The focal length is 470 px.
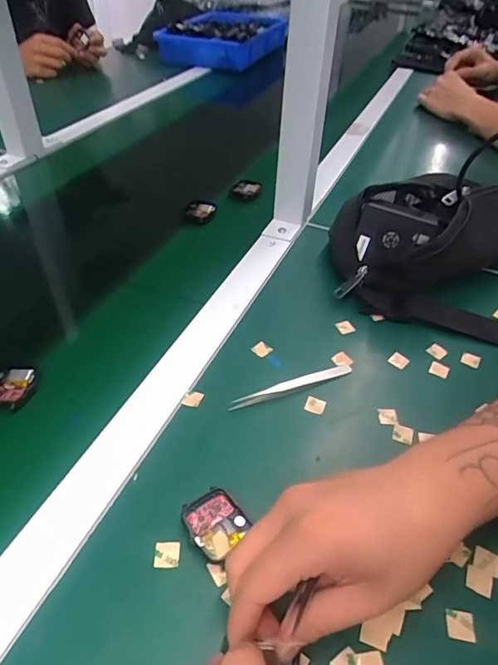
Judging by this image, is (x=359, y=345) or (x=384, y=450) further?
(x=359, y=345)

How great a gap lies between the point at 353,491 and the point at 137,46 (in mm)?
1584

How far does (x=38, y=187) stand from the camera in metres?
0.809

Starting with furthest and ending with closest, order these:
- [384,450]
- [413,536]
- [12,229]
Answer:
[12,229], [384,450], [413,536]

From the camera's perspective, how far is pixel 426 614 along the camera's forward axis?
0.281 meters

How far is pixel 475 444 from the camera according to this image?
11.26 inches

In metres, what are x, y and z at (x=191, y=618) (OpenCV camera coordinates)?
(-0.034, 0.168, 0.276)

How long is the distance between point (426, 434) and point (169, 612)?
22.8 centimetres

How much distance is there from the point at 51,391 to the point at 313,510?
3.090ft

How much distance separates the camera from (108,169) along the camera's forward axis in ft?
4.762

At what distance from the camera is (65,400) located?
1.062 metres

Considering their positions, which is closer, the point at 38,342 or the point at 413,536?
the point at 413,536

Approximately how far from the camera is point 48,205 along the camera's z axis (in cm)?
84.6

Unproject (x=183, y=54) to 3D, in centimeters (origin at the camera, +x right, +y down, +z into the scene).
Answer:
(-17.3, -73.7, 124.8)

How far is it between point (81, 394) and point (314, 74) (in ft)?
2.727

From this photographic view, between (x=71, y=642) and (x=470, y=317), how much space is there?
43.0 cm

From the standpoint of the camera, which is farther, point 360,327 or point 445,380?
point 360,327

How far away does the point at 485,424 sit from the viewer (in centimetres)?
30.3

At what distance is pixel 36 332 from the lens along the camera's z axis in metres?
0.989

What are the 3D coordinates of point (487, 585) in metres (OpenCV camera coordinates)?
(0.150, 0.159, 0.295)

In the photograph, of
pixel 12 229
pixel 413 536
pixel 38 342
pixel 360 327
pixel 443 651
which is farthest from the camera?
pixel 38 342

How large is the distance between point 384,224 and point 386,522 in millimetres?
319

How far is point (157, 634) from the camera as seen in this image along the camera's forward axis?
0.885ft
